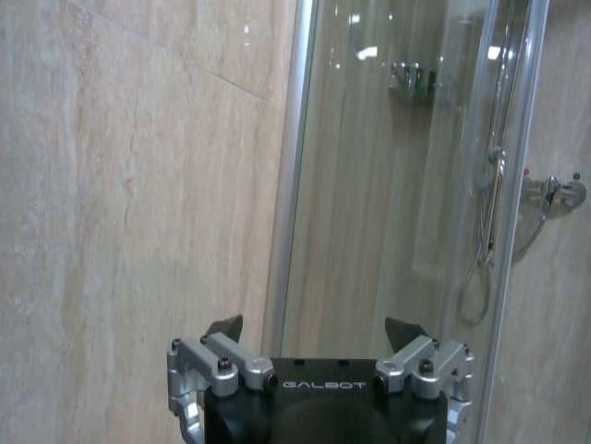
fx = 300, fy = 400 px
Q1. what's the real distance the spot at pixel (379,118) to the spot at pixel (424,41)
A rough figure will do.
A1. Approximately 13 cm.

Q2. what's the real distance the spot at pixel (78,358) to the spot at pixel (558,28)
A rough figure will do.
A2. Approximately 156 cm.

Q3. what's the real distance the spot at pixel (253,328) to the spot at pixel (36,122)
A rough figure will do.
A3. Approximately 49 cm.

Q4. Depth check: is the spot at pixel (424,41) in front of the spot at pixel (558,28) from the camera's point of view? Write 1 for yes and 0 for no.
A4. 1

